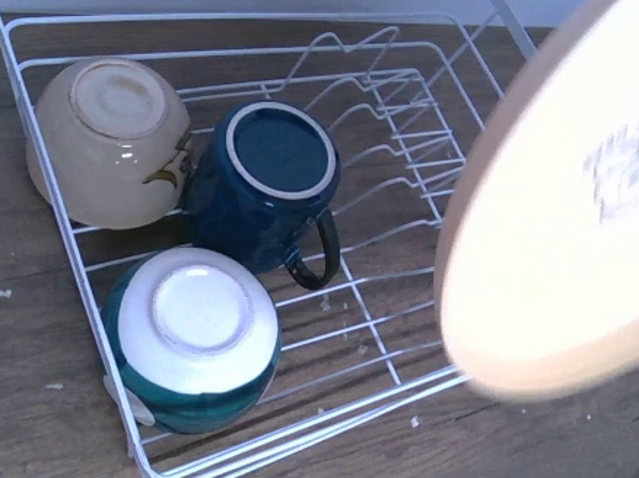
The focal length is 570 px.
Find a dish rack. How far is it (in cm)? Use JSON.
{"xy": [393, 93], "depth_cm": 54.5}
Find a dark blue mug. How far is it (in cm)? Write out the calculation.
Pixel: (266, 179)
Opposite edges: (197, 166), (328, 205)
Span in pixels = sqrt((328 - 197)**2 + (205 - 166)**2) = 137 px
Physical span ~ 8.4 cm
Depth = focal length * physical span / span in pixels = 570 * 8.4 / 137 = 34.9 cm
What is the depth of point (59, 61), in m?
0.420
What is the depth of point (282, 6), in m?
0.528
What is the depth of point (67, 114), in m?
0.343
